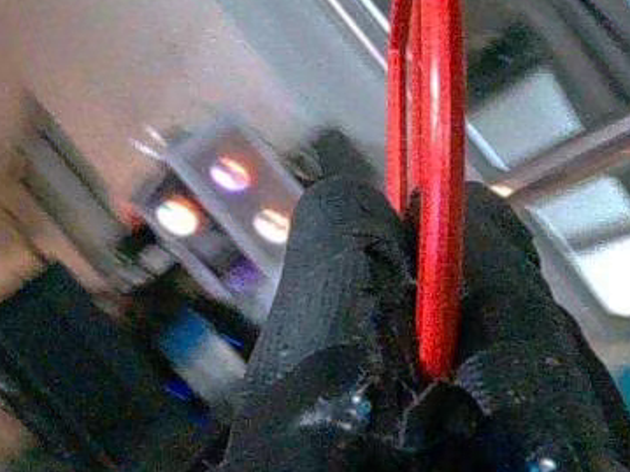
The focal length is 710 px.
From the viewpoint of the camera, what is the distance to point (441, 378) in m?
0.06

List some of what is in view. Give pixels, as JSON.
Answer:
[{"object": "red hanger", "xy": [425, 95]}]

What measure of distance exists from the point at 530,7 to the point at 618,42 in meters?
0.16

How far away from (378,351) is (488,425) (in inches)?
0.45

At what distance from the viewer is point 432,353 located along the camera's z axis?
0.06 metres

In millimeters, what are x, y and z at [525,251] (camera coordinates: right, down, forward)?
(24, 2, 79)

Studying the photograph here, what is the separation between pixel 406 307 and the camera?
65mm

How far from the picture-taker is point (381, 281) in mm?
66

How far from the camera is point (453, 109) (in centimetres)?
6.2

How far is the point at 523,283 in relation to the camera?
0.234 ft

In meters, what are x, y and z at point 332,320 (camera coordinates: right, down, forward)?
(0.002, 0.007, 0.064)

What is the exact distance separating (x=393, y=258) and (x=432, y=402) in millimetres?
15

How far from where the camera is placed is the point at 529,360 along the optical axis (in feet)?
0.21

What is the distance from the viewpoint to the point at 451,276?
0.06 m
